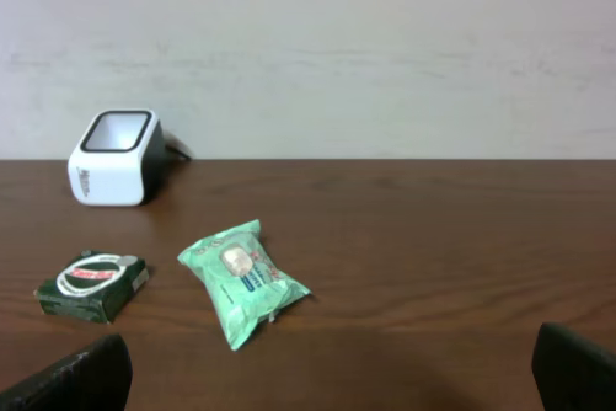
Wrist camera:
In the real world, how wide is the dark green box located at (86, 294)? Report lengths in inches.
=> Close to 2.8 in.
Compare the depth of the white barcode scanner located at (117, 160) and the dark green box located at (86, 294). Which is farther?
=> Farther: the white barcode scanner
